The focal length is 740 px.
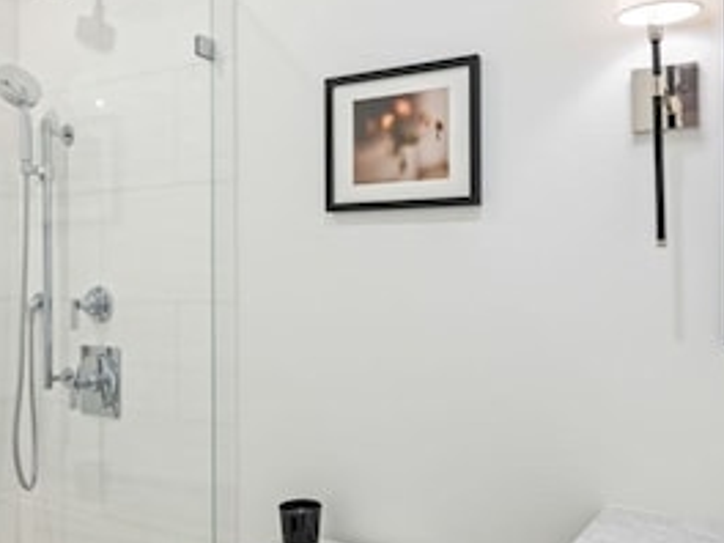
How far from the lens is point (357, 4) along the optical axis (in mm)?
1774

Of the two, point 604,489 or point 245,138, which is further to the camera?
point 245,138

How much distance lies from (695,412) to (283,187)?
1092mm

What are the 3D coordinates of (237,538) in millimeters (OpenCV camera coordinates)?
(-325, 712, 1968)

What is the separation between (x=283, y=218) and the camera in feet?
6.18

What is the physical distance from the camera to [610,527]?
133cm

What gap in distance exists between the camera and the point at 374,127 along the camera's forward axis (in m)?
1.73

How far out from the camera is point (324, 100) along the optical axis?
5.94 feet

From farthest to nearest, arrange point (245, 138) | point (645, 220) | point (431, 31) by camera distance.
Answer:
1. point (245, 138)
2. point (431, 31)
3. point (645, 220)

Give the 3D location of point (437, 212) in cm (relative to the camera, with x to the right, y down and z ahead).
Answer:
(17, -13, 165)

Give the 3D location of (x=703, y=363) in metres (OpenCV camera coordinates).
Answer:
(0.65, 0.17, 1.35)

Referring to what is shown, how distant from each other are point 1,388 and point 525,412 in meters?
1.32

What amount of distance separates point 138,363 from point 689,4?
1.52m

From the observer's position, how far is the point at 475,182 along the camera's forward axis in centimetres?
158

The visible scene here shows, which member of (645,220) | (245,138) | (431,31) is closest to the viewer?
(645,220)

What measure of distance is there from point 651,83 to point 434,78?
18.6 inches

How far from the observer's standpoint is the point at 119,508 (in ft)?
6.34

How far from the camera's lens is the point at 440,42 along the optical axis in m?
1.65

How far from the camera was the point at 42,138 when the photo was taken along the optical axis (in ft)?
6.29

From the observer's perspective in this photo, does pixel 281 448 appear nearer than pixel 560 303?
No

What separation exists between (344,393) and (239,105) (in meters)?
0.80

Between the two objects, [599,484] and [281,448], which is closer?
[599,484]

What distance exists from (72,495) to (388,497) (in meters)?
0.84
